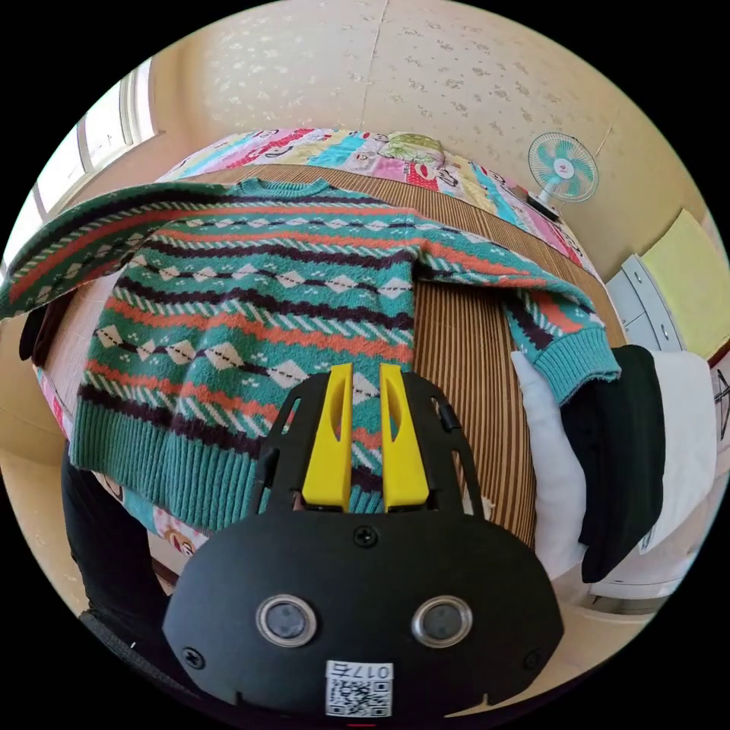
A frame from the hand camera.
- So is pixel (461, 388) further from the camera than 60 cm, would you say?
- nope
- How much deeper does pixel (346, 191) sit in the image than pixel (357, 284)?
- roughly 9.5 cm
- how far away is pixel (347, 334) from the camera in this shot
- roughly 23.1 cm
- which is nearer, pixel (526, 381) or pixel (341, 215)
- pixel (526, 381)
